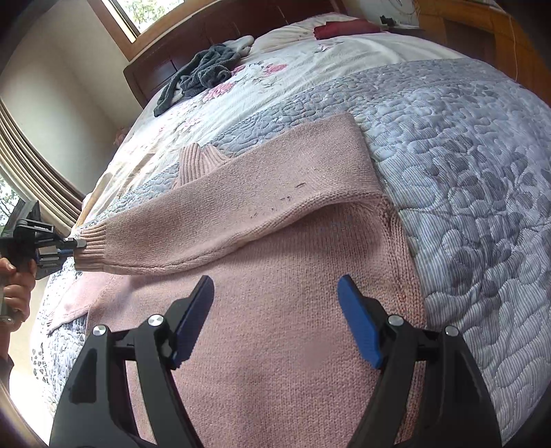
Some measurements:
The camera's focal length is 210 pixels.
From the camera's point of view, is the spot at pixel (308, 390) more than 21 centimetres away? No
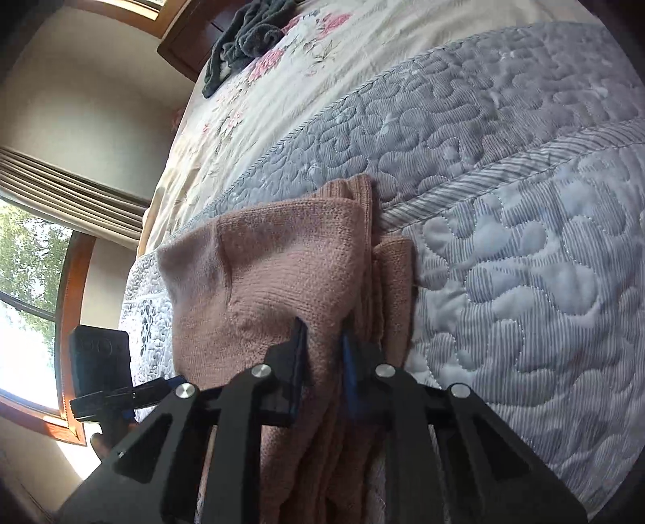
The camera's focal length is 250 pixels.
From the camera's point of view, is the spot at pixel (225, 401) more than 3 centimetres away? Yes
